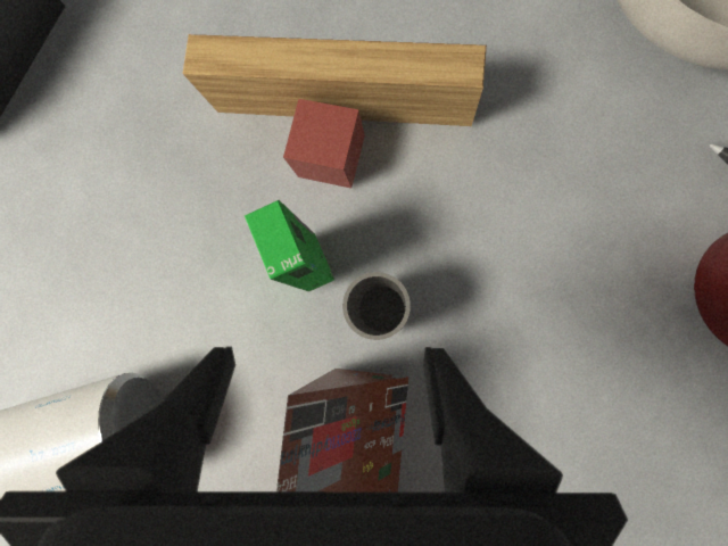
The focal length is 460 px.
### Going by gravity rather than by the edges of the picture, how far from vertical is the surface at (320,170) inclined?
1°

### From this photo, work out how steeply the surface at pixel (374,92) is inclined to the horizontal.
90°

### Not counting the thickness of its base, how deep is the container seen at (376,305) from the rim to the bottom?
0.049 m

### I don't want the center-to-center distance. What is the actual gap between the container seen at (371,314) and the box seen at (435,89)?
0.109 m

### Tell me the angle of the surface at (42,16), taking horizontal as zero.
90°

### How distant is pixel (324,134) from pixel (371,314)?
0.115 m

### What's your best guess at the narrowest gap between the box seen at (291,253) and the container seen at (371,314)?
0.019 m

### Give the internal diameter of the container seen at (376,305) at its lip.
0.032 m

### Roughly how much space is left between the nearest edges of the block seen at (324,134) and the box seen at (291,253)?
0.036 m

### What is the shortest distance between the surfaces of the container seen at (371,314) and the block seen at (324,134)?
0.066 m

